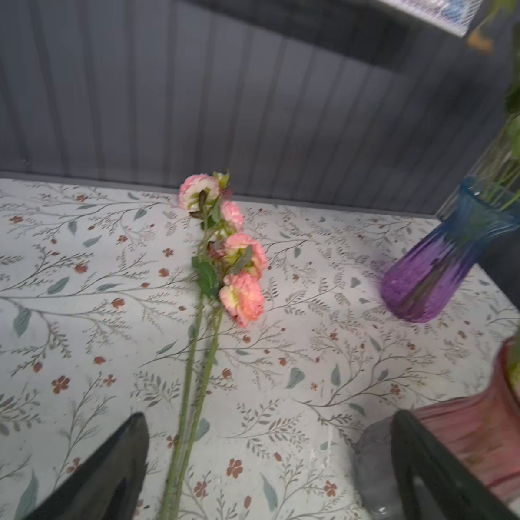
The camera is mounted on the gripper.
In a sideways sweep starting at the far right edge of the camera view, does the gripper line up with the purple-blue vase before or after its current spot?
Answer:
before
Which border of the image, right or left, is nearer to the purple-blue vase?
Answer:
right
